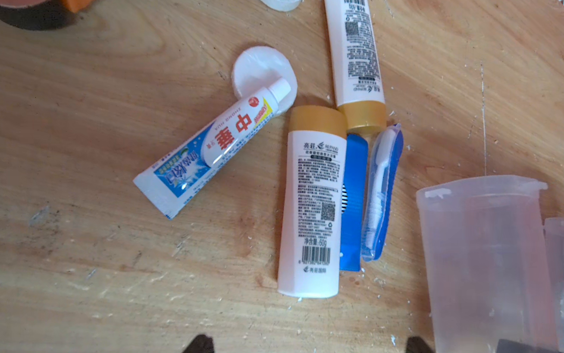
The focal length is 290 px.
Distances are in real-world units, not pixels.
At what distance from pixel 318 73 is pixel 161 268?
170mm

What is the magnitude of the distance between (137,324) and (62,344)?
0.104ft

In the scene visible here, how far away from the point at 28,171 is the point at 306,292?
16.0cm

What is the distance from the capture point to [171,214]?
0.177 m

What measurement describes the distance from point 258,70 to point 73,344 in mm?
176

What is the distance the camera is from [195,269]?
0.585ft

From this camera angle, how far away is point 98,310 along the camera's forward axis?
16.0 cm

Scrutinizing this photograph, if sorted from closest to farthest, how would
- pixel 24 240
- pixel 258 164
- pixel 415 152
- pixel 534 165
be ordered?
pixel 24 240 < pixel 258 164 < pixel 415 152 < pixel 534 165

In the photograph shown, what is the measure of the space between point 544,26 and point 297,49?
0.395m

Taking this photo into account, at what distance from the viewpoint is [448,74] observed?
285 mm

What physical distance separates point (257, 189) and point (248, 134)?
0.037 metres

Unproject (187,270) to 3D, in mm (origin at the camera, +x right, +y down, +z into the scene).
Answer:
(-55, 52, 177)

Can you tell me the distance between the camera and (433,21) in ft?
0.950

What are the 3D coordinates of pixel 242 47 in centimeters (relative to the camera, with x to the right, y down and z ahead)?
(-2.6, -8.5, 21.3)

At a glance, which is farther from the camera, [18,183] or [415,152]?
[415,152]

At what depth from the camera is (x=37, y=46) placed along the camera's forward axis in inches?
6.72

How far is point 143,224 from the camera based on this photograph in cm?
17.4

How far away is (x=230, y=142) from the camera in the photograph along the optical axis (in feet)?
0.588

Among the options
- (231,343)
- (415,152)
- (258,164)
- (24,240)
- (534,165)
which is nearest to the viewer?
(24,240)

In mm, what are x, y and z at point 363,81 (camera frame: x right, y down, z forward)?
(63, -68, 217)

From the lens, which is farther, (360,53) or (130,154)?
(360,53)

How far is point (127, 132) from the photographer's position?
0.588ft

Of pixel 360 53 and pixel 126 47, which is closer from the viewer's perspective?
pixel 126 47
